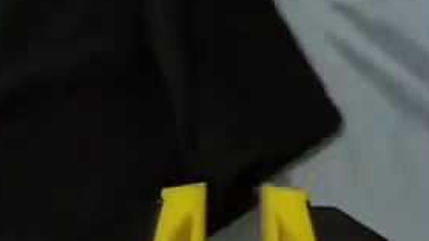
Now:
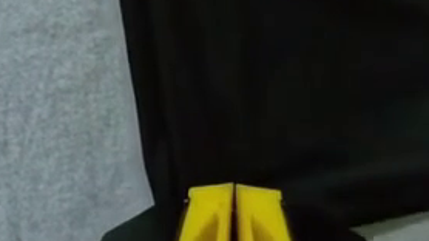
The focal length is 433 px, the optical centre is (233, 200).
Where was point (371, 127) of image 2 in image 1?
[37, 240]
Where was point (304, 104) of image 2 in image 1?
out of view
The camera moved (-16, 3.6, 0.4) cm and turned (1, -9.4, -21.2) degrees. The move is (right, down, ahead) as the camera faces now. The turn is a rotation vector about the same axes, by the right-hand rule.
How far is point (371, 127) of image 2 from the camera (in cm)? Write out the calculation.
Match in image 1: (37, 240)
Lens distortion: too large to triangulate
Estimated depth ≈ 25.2 cm
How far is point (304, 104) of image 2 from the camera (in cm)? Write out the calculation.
Match in image 1: out of view, so can't triangulate
Estimated depth ≈ 23.9 cm
